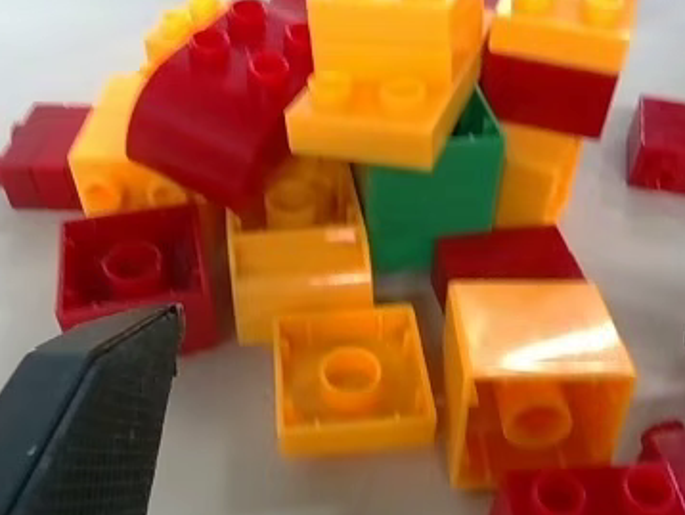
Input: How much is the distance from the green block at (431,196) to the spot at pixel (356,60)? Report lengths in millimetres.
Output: 34 millimetres
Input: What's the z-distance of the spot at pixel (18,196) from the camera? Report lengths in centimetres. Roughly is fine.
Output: 21 centimetres
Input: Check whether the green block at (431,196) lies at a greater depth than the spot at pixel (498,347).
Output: yes
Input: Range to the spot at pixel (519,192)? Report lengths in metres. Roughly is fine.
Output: 0.18 metres
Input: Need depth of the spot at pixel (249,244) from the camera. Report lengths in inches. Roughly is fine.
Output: 7 inches
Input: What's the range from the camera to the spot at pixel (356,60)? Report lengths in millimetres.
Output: 158 millimetres
